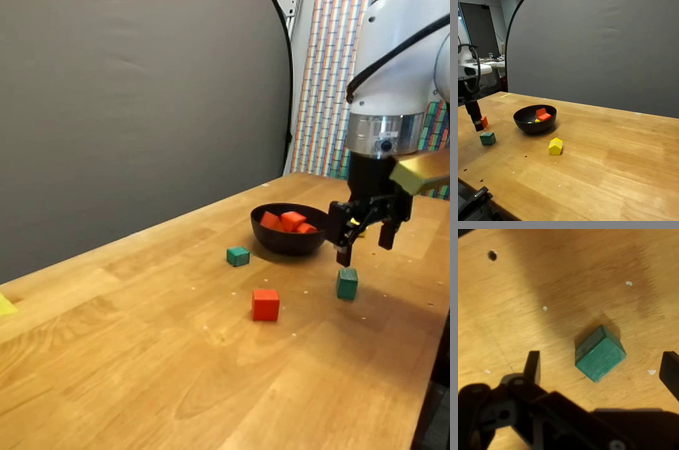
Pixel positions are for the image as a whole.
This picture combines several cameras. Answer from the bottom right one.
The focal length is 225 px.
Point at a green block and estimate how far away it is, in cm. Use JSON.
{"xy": [601, 358], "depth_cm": 20.4}
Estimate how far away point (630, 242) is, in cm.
20.0
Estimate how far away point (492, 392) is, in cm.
11.1
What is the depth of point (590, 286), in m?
0.216
